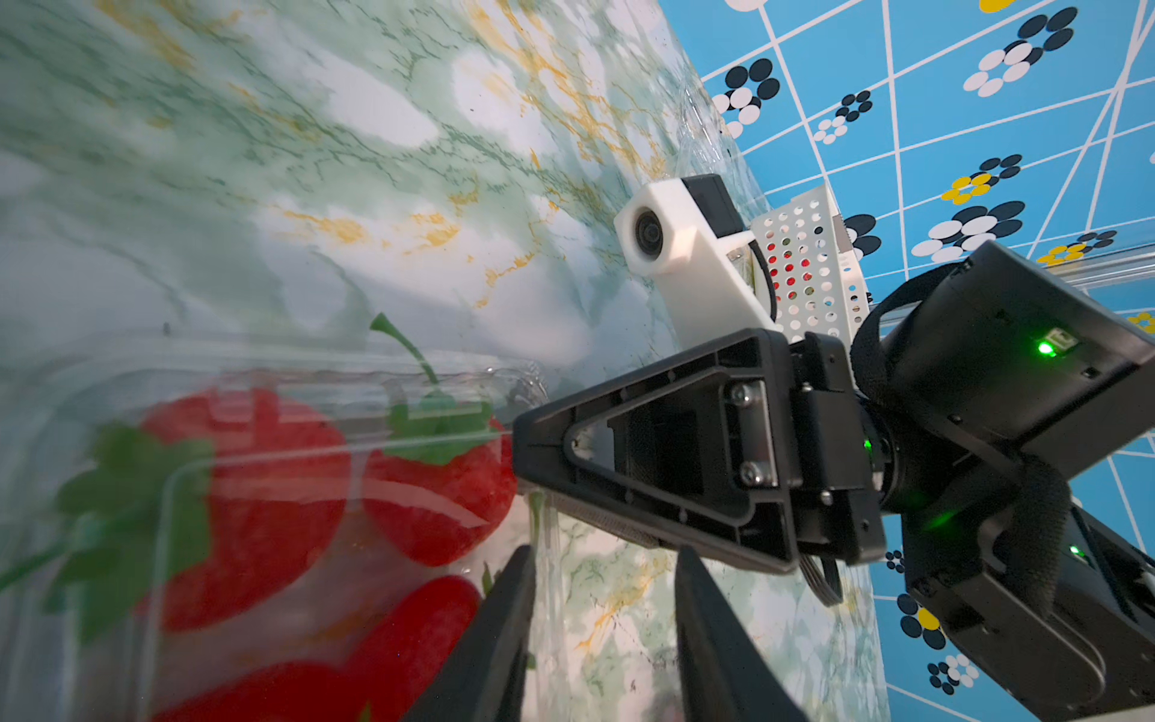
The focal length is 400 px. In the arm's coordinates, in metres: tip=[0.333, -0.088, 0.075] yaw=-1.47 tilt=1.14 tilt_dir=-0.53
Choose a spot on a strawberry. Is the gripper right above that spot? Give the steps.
Strawberry: at (394, 665)
Going straight down, the gripper lands at: (448, 550)
Offset right in the picture ≈ -0.016 m
Offset up in the picture ≈ -0.025 m
Picture right, in the arm's axes = (cos(yaw), sin(yaw)) = (cos(-1.47), sin(-1.47)) = (0.101, -0.995)
Picture up, in the arm's axes = (-sin(yaw), cos(yaw)) = (0.995, 0.101)
Move = offset right × picture right + offset up × picture up = -0.016 × (0.101, -0.995) + (-0.025) × (0.995, 0.101) = (-0.026, 0.013) m
Target = tip + move = (0.333, -0.088) + (-0.026, 0.013) = (0.307, -0.075) m
Distance to move = √((-0.026)² + 0.013²) = 0.029 m
Lined up (within 0.02 m)? 0.029 ≥ 0.02, so no
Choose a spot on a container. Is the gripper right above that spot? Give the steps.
Container: at (238, 497)
Going straight down, the gripper lands at: (448, 550)
Offset right in the picture ≈ -0.057 m
Offset up in the picture ≈ 0.015 m
Picture right, in the arm's axes = (cos(yaw), sin(yaw)) = (cos(-1.47), sin(-1.47)) = (0.101, -0.995)
Picture up, in the arm's axes = (-sin(yaw), cos(yaw)) = (0.995, 0.101)
Move = offset right × picture right + offset up × picture up = -0.057 × (0.101, -0.995) + 0.015 × (0.995, 0.101) = (0.009, 0.058) m
Target = tip + move = (0.333, -0.088) + (0.009, 0.058) = (0.342, -0.030) m
Distance to move = √(0.009² + 0.058²) = 0.059 m
Lined up (within 0.02 m)? 0.059 ≥ 0.02, so no
